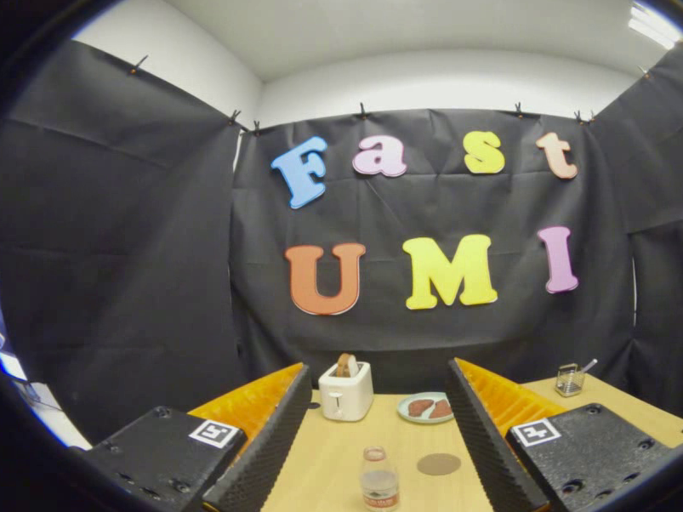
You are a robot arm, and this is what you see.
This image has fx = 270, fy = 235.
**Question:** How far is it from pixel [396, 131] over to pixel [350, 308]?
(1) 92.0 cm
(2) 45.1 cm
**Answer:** 1

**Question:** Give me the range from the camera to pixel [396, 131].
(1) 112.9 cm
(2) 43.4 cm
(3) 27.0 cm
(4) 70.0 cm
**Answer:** 1

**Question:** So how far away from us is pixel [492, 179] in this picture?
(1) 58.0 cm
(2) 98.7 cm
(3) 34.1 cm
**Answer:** 2

